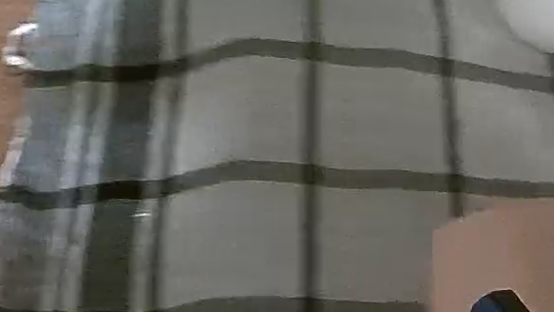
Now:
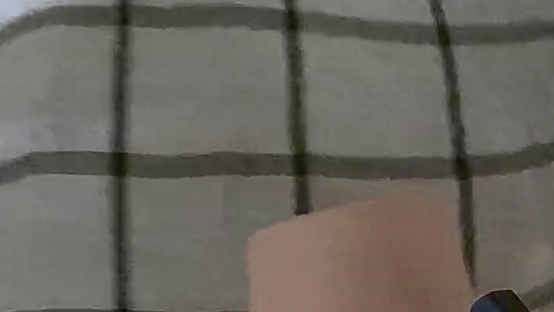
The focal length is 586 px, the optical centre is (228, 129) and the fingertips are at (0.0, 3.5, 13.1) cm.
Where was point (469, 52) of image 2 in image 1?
out of view
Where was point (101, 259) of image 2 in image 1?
[291, 253]
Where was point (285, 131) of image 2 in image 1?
[443, 156]
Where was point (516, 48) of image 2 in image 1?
out of view
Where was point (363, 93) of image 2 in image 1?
[502, 129]
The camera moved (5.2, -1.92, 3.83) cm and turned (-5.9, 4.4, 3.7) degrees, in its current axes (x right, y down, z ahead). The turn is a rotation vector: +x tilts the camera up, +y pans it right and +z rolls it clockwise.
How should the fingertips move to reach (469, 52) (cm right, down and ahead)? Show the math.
Match in image 1: out of view, so can't triangulate
Estimated depth ≈ 21.1 cm
Right of the camera ≈ 9.3 cm
Down from the camera ≈ -3.0 cm
From the fingertips = (right, down, depth) − fingertips = (9.3, -3.0, 21.1) − (0.0, 3.5, 13.1) = (9.3, -6.5, 8.0) cm
Would closing now pinch that exact spot? no
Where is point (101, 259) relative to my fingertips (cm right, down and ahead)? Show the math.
Match in image 1: (291, 253)
Lens distortion: small
Without the rotation = (291, 253) rotated by (5.9, -4.4, -3.7) degrees = (251, 188)
Shift in x = 251 − 101 = 150 px
Pixels from centre = 251 − 228 = 23 px
Depth = (focal length × move right − pixels from centre × move ahead) / shift = (586 × 5.2 − 23 × 3.83) / 150 = (3047.2 − 88.09) / 150 = 2959.11 / 150 = 19.7 cm
Right of the camera ≈ -4.4 cm
Down from the camera ≈ 4.5 cm
From the fingertips = (right, down, depth) − fingertips = (-4.4, 4.5, 19.7) − (0.0, 3.5, 13.1) = (-4.4, 1.0, 6.6) cm
Would closing now pinch that exact spot? no
